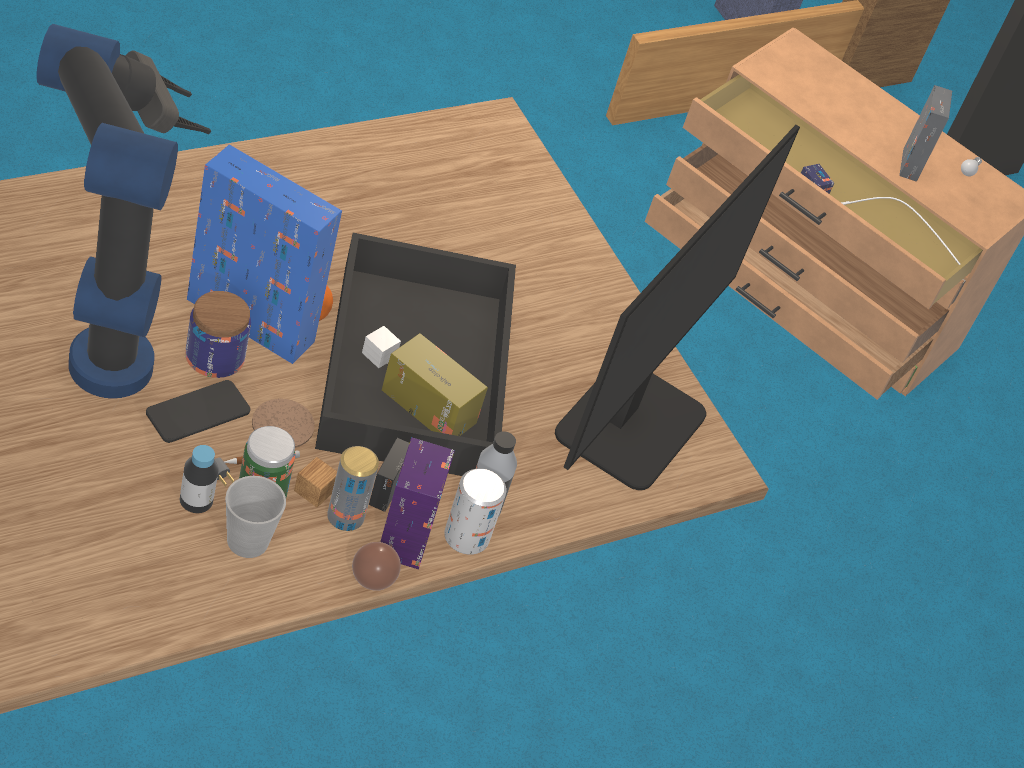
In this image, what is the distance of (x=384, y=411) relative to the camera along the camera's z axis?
294.6 centimetres

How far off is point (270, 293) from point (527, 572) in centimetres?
109.9

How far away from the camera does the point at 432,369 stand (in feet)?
9.534

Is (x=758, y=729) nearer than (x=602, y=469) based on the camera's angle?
No

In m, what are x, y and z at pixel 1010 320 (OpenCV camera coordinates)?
(1.152, -0.147, 4.574)

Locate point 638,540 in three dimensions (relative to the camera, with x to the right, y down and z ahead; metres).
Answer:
(0.250, 0.309, 3.912)

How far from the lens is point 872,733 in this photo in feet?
12.235

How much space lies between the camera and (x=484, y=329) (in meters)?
3.100

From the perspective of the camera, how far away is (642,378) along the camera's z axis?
9.449 ft

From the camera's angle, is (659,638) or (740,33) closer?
(659,638)

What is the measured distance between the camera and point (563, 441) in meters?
2.976

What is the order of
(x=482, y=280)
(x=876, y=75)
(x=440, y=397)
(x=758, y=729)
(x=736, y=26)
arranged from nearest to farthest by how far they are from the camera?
(x=440, y=397) → (x=482, y=280) → (x=758, y=729) → (x=736, y=26) → (x=876, y=75)

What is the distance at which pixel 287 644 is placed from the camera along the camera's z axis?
358.0cm

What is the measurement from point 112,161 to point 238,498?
19.34 inches

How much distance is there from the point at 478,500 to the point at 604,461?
31.0 centimetres

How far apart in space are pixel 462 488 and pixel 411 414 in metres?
0.256

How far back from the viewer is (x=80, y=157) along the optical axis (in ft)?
14.019
